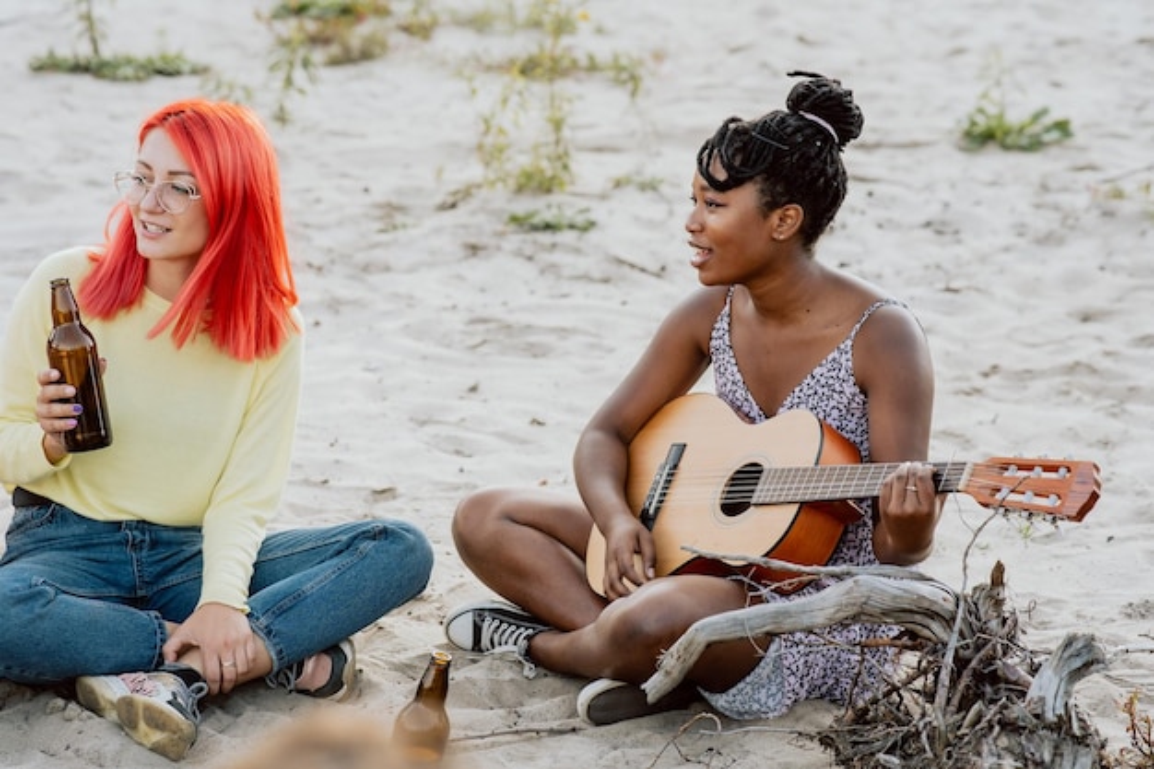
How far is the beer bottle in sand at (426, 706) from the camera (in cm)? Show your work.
Edge pixels: (435, 651), (431, 762)
Actual size ≈ 23.4 cm
Apparent size = √((435 - 431)² + (762 - 651)²) = 111 px
Focal length ≈ 3230 px
Distance from the camera = focal length × actual size / apparent size = 3230 × 23.4 / 111 = 680.9 cm
